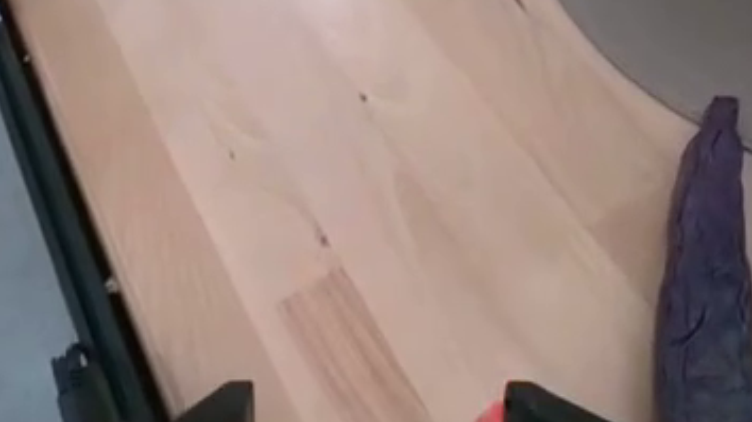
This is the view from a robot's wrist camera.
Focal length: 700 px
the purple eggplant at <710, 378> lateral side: right
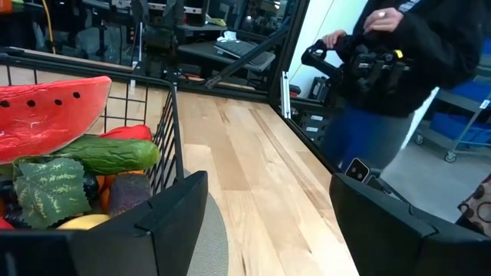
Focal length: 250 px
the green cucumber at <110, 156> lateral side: left
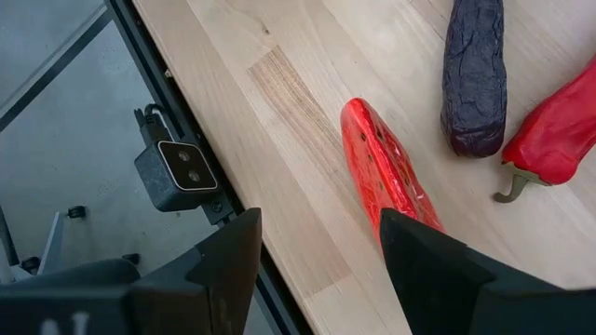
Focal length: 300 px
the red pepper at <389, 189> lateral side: right
